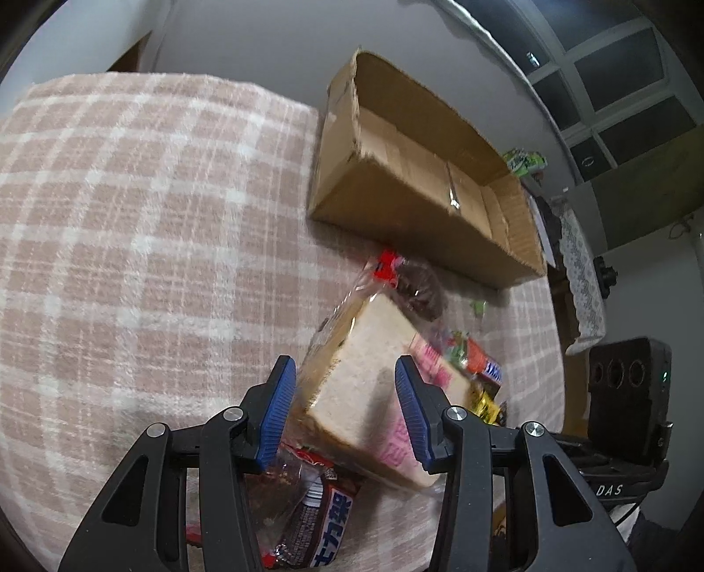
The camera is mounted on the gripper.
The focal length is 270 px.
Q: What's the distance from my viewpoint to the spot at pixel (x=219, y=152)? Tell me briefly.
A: In this image, the depth of the spot at pixel (x=219, y=152) is roughly 5.6 inches.
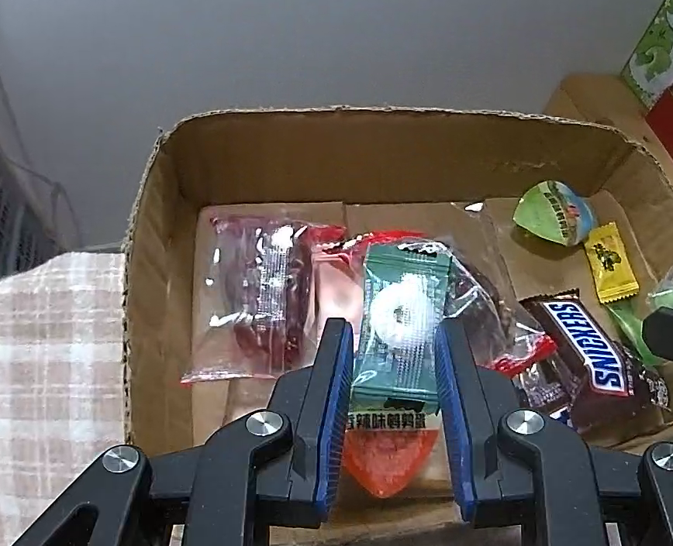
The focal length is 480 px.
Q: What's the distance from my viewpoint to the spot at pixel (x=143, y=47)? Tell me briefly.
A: In this image, the depth of the spot at pixel (x=143, y=47) is roughly 21.1 inches.
